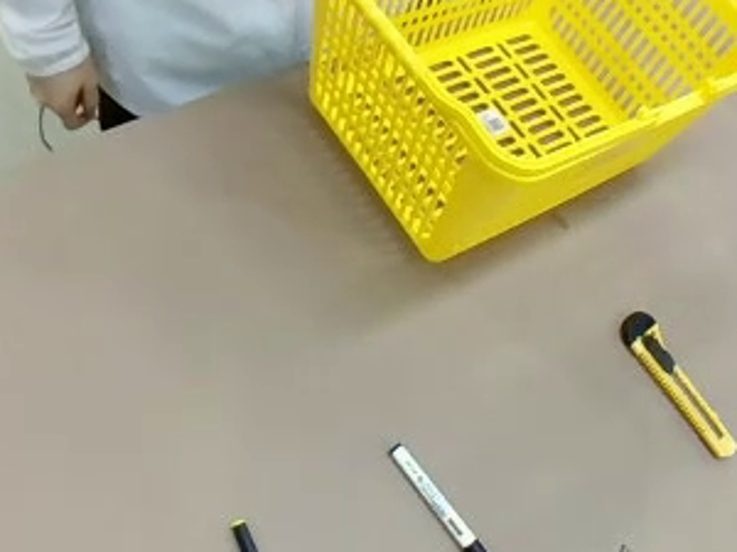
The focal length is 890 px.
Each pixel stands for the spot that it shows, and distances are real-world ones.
[INFO] dist the point at (522, 501) to the point at (497, 69): 41.1 cm
[INFO] estimated depth of the point at (639, 359): 72.3 cm
[INFO] distance from the point at (703, 344) to the point at (622, 158): 18.1 cm
[INFO] the point at (556, 136) minus the point at (522, 501) depth: 17.4 cm
